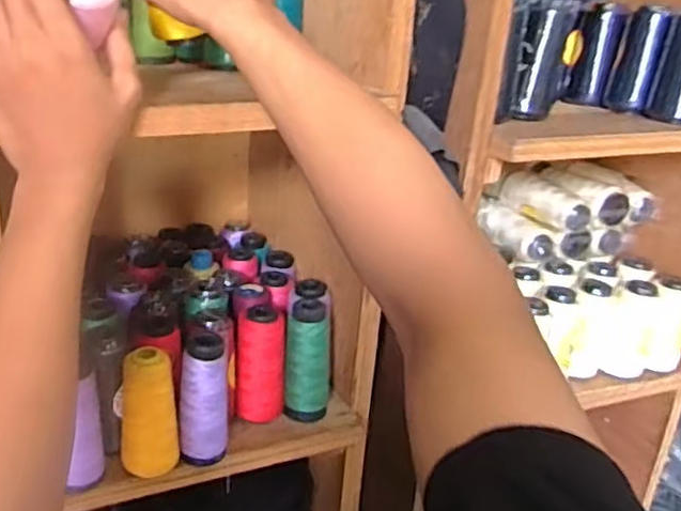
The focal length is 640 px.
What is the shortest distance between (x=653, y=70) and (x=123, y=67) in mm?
589

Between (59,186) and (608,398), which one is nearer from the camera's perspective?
(59,186)

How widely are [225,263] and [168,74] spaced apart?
24.4cm

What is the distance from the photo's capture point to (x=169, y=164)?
777 millimetres

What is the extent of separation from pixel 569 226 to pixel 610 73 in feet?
0.588

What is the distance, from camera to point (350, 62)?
605 mm

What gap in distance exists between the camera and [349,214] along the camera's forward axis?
35.7cm

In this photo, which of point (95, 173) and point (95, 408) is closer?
point (95, 173)

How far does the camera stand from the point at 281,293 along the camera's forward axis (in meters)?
0.693

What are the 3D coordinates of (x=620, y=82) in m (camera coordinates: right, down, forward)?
(0.305, -0.195, 0.787)

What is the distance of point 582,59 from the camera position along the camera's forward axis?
0.823 metres

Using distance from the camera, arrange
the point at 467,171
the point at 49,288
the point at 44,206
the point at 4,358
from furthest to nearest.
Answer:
the point at 467,171 > the point at 44,206 > the point at 49,288 > the point at 4,358

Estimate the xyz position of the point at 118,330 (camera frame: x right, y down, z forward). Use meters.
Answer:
(-0.221, 0.075, 0.612)

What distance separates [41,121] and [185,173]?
1.377 ft

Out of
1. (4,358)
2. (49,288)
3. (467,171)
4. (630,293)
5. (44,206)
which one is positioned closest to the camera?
(4,358)

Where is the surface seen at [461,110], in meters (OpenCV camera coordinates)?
(0.107, -0.136, 0.629)

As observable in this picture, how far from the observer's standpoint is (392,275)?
1.118 feet

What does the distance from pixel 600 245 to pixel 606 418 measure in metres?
0.248

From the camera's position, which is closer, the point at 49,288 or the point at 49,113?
the point at 49,288

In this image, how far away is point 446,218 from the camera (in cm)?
33.2

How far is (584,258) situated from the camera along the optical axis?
87.2 cm

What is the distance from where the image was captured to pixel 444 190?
0.340 metres

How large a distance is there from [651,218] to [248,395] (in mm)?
570
